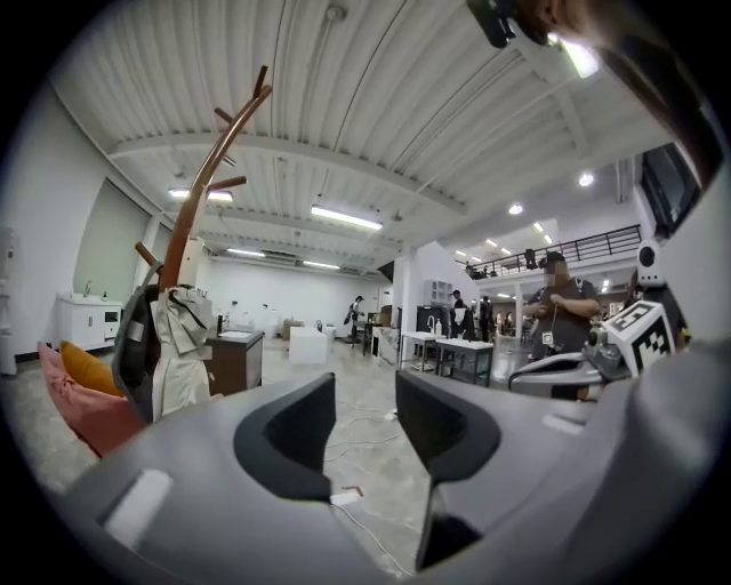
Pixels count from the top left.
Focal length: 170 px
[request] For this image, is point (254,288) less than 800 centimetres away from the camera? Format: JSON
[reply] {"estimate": true}
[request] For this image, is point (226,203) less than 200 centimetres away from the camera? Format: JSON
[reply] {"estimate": false}
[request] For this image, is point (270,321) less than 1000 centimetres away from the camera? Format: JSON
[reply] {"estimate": true}
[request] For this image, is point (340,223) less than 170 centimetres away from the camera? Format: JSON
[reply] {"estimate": false}
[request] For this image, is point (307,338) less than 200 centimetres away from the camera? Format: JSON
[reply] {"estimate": false}
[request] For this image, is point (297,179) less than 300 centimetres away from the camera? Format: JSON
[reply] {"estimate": true}
